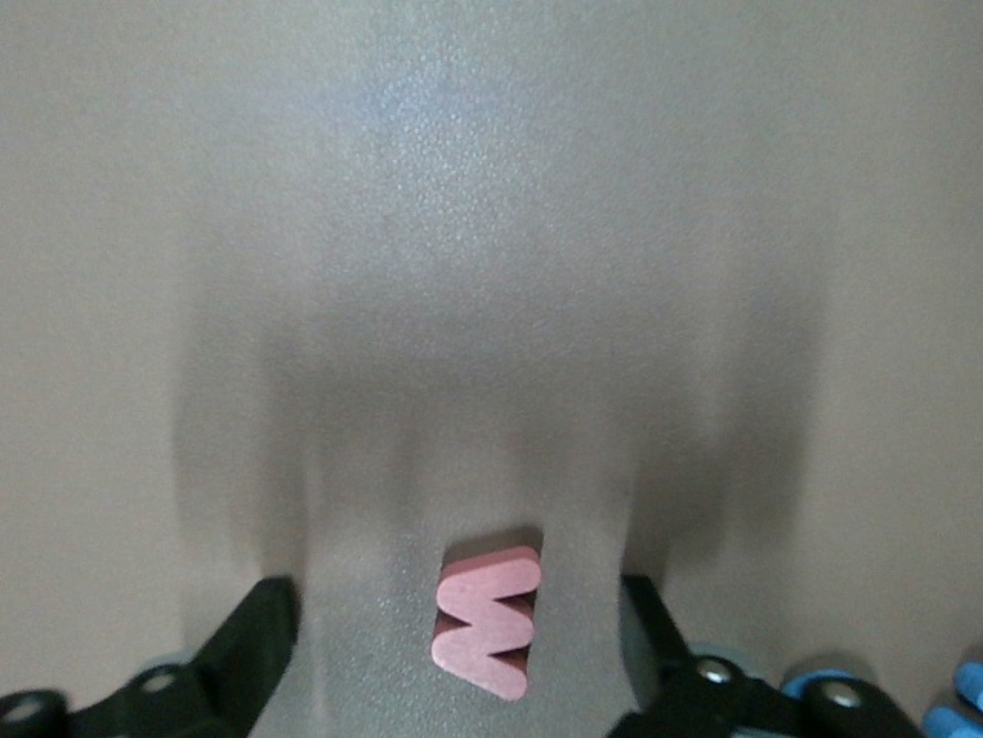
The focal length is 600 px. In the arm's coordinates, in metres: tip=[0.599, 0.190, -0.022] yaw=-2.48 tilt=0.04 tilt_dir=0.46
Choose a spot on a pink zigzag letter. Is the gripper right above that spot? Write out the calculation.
Pink zigzag letter: pixel (472, 585)
Spot straight below the gripper: (455, 588)
Gap right in the image ≈ 0.006 m
Gap up in the image ≈ 0.011 m
Image right, in the arm's axes = (cos(yaw), sin(yaw)) = (cos(-2.48), sin(-2.48)) = (-0.789, -0.614)
Image up, in the arm's axes = (-sin(yaw), cos(yaw)) = (0.614, -0.789)
Move = gap right × image right + gap up × image up = 0.006 × (-0.789, -0.614) + 0.011 × (0.614, -0.789) = (0.002, -0.012) m
Goal = tip + move = (0.599, 0.190) + (0.002, -0.012) = (0.601, 0.178) m
Distance to move = √(0.002² + (-0.012)²) = 0.012 m
Lined up (within 0.02 m)? 0.012 < 0.02, so yes
